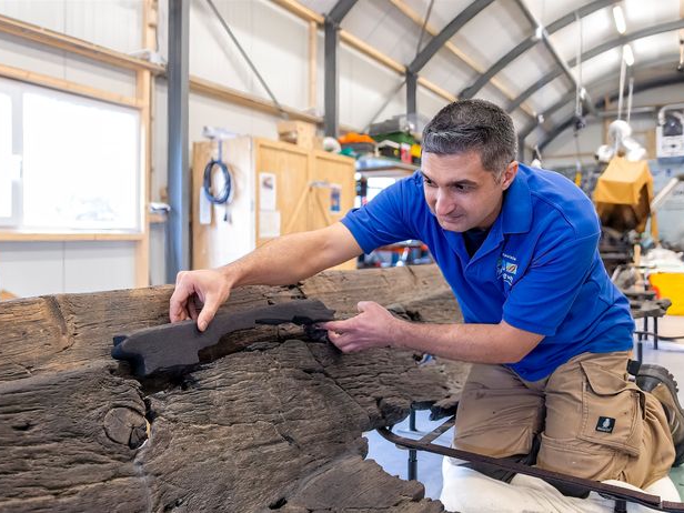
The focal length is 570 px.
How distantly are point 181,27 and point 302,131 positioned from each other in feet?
4.72

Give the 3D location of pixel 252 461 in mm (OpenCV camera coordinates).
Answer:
(-216, 495, 1378)

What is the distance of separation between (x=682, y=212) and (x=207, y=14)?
12.3m

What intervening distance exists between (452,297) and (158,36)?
11.7ft

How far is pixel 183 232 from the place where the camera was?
16.1ft

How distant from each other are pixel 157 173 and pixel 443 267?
366 centimetres

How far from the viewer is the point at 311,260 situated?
1.94 metres

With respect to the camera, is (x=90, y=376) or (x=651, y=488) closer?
(x=90, y=376)

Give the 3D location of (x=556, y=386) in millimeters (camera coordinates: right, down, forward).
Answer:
(776, 471, 2032)

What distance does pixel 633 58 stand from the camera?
12170 mm

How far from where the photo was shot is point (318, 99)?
23.0 ft

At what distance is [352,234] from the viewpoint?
80.9 inches

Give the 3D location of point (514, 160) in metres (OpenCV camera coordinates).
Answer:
(0.53, -0.29, 1.72)

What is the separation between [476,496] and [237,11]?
17.2 feet

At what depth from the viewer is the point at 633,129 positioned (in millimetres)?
14396

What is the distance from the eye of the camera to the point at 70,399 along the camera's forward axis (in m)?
1.19

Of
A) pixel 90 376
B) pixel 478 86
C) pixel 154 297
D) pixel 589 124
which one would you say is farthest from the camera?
pixel 589 124

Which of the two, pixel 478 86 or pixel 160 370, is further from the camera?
pixel 478 86

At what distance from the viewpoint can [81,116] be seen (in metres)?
4.39

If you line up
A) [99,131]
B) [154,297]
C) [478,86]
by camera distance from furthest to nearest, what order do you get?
[478,86], [99,131], [154,297]

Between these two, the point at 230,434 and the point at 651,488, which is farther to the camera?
the point at 651,488

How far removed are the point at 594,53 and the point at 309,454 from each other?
1206 centimetres

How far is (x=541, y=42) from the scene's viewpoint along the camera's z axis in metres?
10.2
